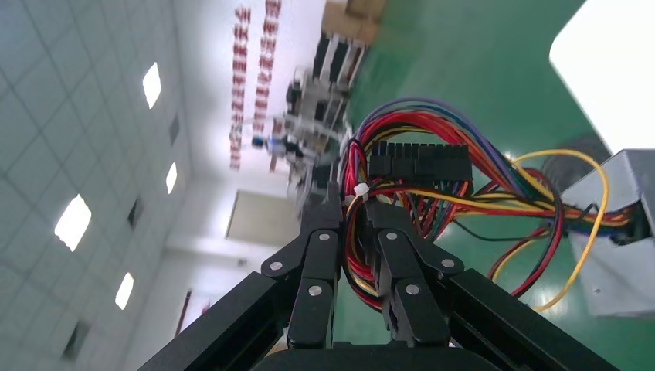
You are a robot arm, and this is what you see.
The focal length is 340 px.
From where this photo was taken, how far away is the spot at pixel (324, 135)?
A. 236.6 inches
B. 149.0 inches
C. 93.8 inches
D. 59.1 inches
A
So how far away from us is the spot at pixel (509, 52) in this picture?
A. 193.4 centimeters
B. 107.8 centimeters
A
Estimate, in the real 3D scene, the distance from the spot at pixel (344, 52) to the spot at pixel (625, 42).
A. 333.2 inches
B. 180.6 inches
B
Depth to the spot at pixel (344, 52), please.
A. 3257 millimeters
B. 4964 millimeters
B
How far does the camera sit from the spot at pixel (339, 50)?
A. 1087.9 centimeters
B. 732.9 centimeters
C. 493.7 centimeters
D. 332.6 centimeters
C
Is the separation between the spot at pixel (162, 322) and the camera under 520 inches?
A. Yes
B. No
A
